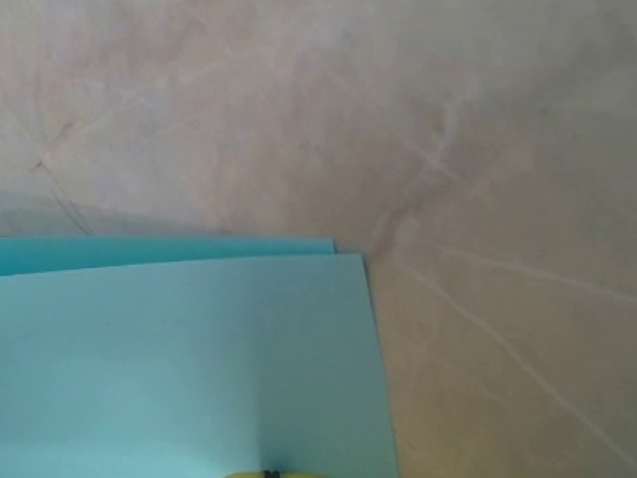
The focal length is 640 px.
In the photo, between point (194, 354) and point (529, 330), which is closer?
point (529, 330)

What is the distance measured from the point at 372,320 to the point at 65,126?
0.050 metres

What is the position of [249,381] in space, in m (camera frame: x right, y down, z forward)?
(-0.009, 0.019, 0.081)

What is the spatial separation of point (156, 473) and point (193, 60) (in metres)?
0.067

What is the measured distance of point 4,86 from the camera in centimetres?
9.0

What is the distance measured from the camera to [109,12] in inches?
2.92

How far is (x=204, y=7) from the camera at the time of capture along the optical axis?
6.7 cm

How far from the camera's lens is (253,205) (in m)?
0.074

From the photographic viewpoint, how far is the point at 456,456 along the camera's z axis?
7.2 centimetres

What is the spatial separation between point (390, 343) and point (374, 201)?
0.017 m

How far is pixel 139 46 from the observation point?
0.074 meters

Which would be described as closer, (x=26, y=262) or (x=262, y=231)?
(x=262, y=231)

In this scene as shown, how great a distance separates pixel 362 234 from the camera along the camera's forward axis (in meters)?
0.068

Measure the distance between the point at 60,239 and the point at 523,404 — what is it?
0.226 ft

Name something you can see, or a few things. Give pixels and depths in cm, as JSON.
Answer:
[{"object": "paper", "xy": [144, 365], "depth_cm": 8.9}]

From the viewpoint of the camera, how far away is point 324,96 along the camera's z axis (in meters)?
0.064

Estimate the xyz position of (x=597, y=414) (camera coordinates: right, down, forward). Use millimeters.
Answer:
(26, 17, 62)

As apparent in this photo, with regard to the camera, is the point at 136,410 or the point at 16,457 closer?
the point at 136,410
